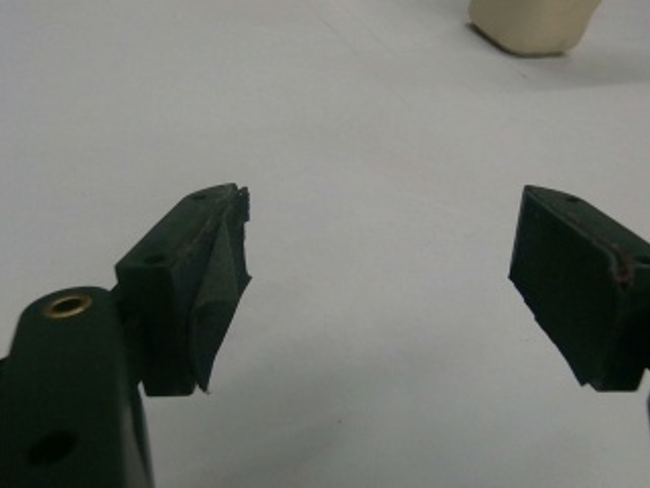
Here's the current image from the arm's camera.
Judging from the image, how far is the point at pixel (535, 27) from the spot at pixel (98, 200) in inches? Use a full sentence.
A string stretched from the point at pixel (535, 27) to the spot at pixel (98, 200) would measure 12.7 in.
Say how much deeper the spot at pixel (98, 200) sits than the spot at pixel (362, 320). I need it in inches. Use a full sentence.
Behind the spot at pixel (362, 320), at a greater camera distance, sits the spot at pixel (98, 200), by 1.0 in.
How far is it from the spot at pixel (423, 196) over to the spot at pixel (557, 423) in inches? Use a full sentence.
The vector from the spot at pixel (423, 196) to the spot at pixel (557, 423) has a length of 4.4 in.
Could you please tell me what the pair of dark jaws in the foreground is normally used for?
They are normally used for gripping and picking up objects.
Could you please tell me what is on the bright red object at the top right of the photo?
The object at the top right is actually cream or beige rather than bright red, and only its lower part is in view.
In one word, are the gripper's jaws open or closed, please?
Open.
